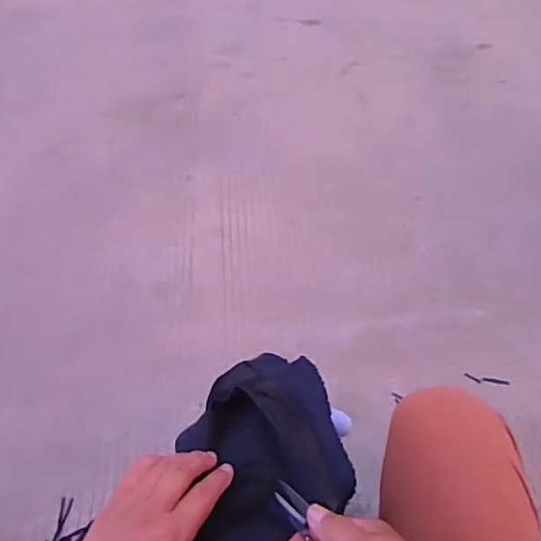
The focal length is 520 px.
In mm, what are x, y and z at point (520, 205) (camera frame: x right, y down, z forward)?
(688, -181, 1378)

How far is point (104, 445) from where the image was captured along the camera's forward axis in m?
1.196

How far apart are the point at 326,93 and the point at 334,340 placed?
2.984ft

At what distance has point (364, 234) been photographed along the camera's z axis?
1.399 m

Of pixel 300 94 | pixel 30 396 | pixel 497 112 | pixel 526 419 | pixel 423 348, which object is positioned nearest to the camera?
pixel 526 419

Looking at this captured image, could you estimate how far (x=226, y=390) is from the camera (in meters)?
0.526

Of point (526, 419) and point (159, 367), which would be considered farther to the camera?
point (159, 367)

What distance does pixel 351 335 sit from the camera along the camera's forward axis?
1.214 meters

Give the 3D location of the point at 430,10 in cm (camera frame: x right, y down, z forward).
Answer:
(66.1, -107.2, 208.8)

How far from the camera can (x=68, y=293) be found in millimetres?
1416

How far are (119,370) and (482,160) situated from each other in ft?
3.791

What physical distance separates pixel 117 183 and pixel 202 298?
0.508 meters

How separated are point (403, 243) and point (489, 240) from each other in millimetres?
221

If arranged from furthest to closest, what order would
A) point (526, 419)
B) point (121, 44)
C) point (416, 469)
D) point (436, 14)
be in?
point (121, 44), point (436, 14), point (526, 419), point (416, 469)

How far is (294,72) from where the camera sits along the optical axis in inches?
71.14

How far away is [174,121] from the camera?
1.758m

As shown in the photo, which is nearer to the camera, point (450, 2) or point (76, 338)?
point (76, 338)

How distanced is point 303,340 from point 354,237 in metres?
0.338

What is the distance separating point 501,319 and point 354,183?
0.586 meters

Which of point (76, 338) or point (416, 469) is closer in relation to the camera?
point (416, 469)

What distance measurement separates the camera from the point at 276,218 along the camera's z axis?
57.59 inches

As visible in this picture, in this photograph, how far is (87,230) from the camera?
1.488 m

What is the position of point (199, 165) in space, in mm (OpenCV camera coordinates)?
(-210, -326, 1622)
